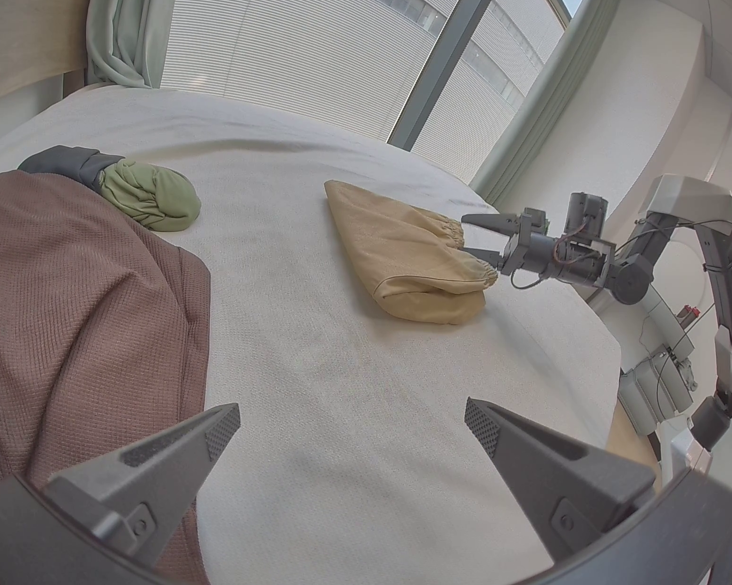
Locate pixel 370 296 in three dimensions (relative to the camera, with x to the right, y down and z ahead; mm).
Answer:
(5, 5, 285)

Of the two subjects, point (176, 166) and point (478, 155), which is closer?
point (176, 166)

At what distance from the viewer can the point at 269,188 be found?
1.144 ft

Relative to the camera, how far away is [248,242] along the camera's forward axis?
0.836 ft

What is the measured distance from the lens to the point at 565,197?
1469 millimetres

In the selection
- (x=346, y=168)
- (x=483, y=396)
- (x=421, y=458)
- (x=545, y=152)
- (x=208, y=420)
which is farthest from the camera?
(x=545, y=152)

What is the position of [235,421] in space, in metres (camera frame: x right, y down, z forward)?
(-0.053, 0.054, 0.085)

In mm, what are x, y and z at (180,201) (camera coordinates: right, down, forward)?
(-201, -99, 212)

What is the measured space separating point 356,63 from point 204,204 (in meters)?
1.224

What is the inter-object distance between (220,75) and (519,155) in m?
1.945

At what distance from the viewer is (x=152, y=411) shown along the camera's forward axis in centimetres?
10.8

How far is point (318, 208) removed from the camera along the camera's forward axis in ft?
1.207

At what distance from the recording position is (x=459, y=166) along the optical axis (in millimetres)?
1581

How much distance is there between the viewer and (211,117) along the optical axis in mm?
482

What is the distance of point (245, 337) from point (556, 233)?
2.130m

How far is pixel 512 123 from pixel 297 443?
205.6 cm

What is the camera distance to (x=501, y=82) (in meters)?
1.152

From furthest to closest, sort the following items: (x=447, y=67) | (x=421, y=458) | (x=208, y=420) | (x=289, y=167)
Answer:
(x=447, y=67) > (x=289, y=167) > (x=421, y=458) > (x=208, y=420)

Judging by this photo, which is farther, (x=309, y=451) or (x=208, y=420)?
(x=309, y=451)

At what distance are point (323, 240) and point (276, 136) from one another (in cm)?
41.4

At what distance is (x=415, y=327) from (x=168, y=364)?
24.5 centimetres

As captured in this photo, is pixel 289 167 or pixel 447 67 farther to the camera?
pixel 447 67

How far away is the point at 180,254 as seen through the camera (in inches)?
7.54
